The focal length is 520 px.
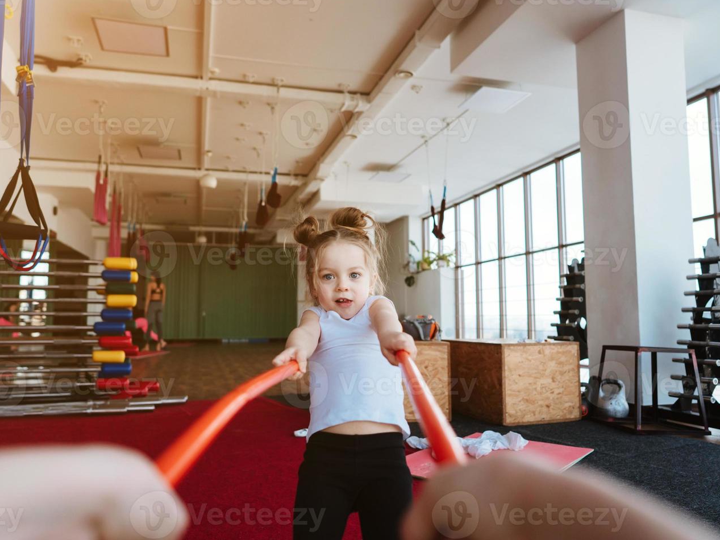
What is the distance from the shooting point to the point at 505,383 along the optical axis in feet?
13.5

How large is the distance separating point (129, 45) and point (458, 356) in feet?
15.1

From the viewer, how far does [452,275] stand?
1186 centimetres

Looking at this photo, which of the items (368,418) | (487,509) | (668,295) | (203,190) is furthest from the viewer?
(203,190)

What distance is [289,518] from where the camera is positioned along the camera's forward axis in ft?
6.93

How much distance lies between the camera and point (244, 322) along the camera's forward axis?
52.6 ft

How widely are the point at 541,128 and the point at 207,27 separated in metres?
4.89

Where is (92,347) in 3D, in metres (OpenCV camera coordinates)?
(-3.92, 1.14, 7.52)

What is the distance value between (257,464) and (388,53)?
4.48 meters

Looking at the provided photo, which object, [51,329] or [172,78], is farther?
[172,78]

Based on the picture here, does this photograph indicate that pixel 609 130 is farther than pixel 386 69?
No

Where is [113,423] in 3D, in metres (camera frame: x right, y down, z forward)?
(-1.96, 1.22, 4.09)

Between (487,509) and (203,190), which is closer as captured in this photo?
(487,509)

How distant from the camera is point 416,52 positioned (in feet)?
17.3

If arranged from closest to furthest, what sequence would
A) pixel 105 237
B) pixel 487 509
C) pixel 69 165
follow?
pixel 487 509 < pixel 69 165 < pixel 105 237

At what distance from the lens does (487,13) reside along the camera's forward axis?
15.3 feet

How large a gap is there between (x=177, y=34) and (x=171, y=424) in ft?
12.4

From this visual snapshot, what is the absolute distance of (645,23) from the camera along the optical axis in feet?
14.7

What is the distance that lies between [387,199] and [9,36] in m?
6.81

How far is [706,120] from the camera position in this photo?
6189 millimetres

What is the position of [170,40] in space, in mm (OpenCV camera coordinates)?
(-1943, -2357, 5297)

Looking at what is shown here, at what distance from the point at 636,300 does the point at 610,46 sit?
218 centimetres

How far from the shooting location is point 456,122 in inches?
292
